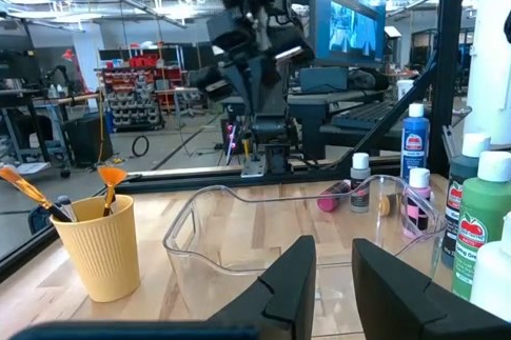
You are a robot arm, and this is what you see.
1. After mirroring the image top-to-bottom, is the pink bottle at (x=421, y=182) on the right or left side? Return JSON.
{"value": "right"}
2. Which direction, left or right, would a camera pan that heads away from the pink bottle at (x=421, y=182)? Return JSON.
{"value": "left"}
